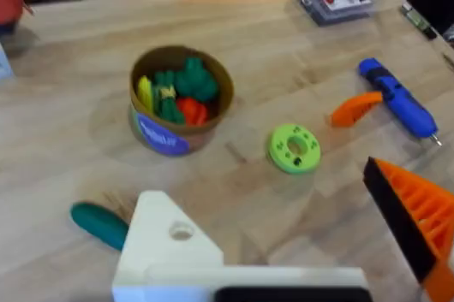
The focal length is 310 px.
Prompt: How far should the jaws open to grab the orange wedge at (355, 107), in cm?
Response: 4.1cm.

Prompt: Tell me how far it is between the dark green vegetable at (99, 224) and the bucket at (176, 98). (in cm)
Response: 20.0cm.

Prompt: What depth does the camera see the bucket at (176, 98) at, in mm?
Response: 451mm.

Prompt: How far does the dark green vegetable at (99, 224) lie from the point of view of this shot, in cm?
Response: 36.6cm.

